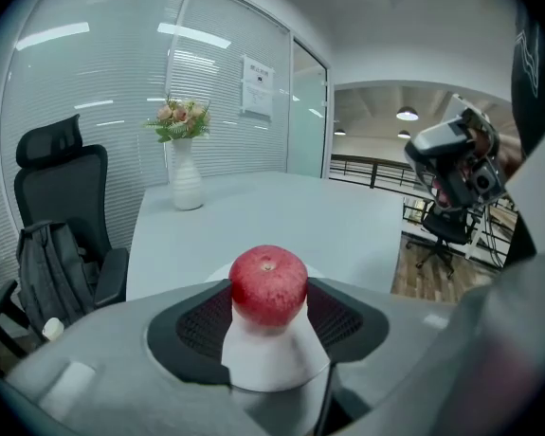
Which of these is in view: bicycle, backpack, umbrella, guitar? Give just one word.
Backpack

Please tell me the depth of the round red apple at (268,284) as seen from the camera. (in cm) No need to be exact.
Depth: 9cm.

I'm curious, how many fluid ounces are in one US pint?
16 US fluid ounces

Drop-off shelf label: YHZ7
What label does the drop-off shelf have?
The drop-off shelf is labelled YHZ7.

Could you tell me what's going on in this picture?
A gripper is holding a round red fruit in an office, with a white table, a vase of flowers and black office chairs in view.

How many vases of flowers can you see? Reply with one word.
One

